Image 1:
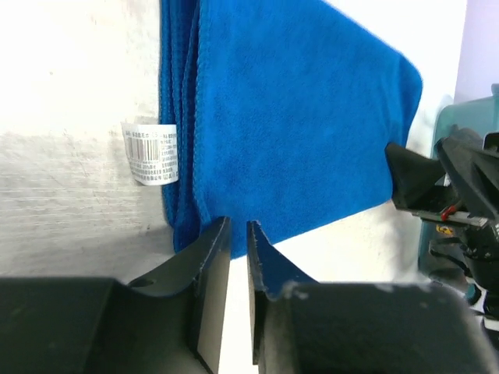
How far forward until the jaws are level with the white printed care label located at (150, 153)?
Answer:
Approximately 12 mm.
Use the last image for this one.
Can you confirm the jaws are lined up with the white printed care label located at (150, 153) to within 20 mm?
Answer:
No.
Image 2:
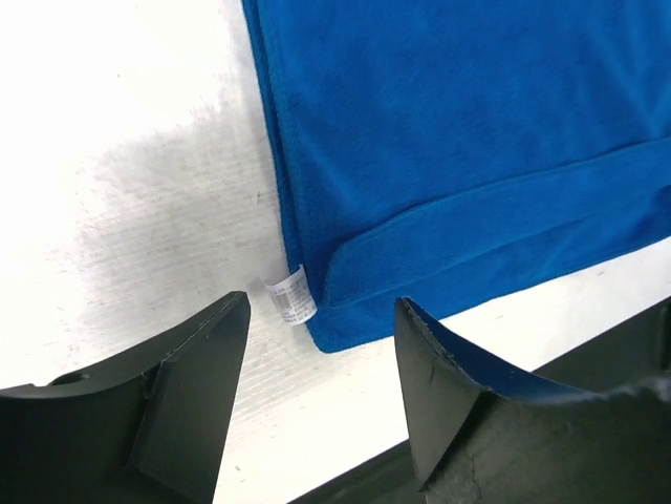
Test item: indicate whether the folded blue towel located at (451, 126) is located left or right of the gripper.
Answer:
Looks like right.
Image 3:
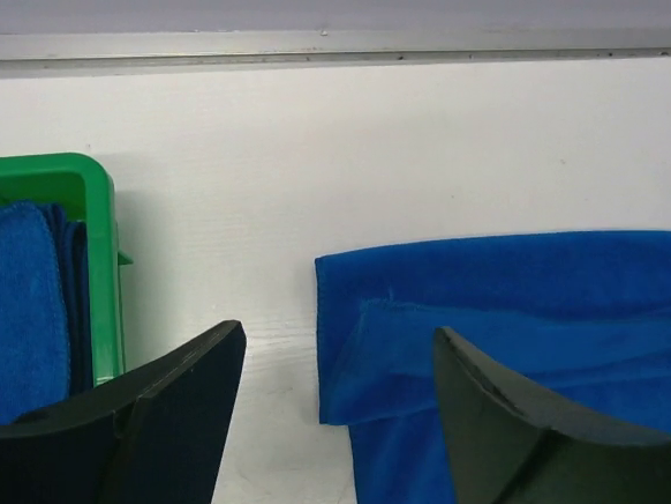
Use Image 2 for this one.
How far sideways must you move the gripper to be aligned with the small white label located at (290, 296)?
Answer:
16 mm left, roughly.
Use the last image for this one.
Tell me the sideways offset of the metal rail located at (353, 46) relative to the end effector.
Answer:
About 3 mm right, I think.
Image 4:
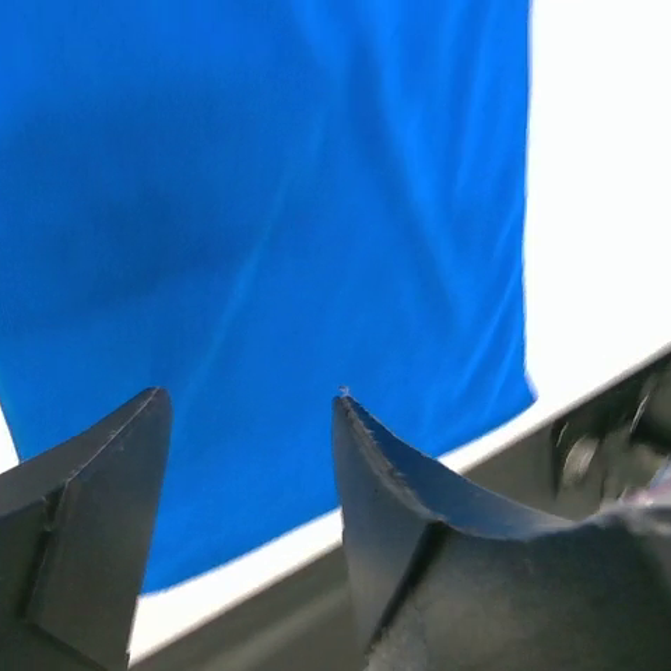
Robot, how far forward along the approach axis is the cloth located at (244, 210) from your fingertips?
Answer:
I'd say 113 mm.
